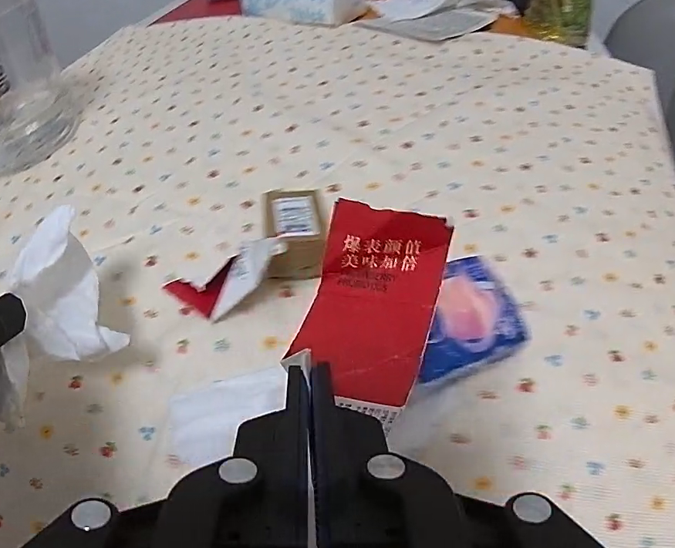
Point [183, 5] vs point [673, 135], which is nearer the lens? Reply in plain English.
Closer: point [673, 135]
Point [234, 86] vs point [79, 340], which is nearer the lens? Reply in plain English.
Closer: point [79, 340]
Point [146, 100] vs point [646, 546], which is nearer the lens? Reply in plain English.
Closer: point [646, 546]
